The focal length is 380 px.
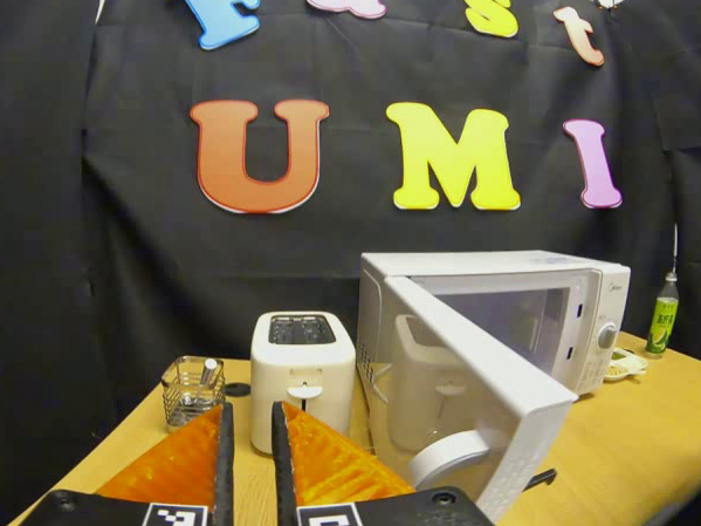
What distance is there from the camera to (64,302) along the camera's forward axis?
59.9cm

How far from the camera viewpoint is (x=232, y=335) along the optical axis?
0.771m

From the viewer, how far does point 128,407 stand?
2.422ft

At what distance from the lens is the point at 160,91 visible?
0.695 meters

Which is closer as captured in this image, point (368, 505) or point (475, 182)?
point (368, 505)

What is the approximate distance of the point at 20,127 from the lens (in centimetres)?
45.0

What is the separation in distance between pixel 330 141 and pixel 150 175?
0.410 meters

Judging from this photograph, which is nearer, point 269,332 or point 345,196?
point 269,332

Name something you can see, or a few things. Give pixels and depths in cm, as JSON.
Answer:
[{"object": "handle", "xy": [448, 457], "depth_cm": 15.4}]

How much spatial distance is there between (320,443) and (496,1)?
4.368ft

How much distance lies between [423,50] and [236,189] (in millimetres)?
636

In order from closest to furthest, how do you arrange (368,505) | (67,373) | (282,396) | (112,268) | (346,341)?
(368,505)
(282,396)
(346,341)
(67,373)
(112,268)

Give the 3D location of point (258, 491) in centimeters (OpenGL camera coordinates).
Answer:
(-7.9, -27.7, -32.1)

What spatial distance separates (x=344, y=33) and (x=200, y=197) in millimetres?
600

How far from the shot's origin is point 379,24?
79.9 centimetres

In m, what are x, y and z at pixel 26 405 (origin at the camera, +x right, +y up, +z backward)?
(-0.604, -0.341, -0.474)

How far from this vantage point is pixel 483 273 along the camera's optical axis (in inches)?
17.55

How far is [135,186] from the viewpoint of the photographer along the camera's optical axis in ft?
2.262
